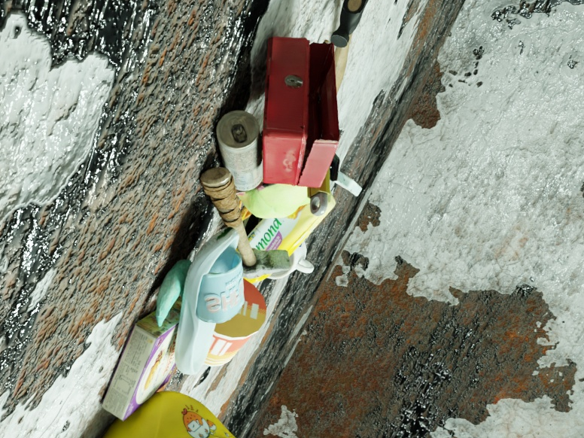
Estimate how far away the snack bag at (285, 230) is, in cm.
124.4
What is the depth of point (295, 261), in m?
1.350
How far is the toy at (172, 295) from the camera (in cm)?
96.0
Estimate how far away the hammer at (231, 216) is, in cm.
101.0
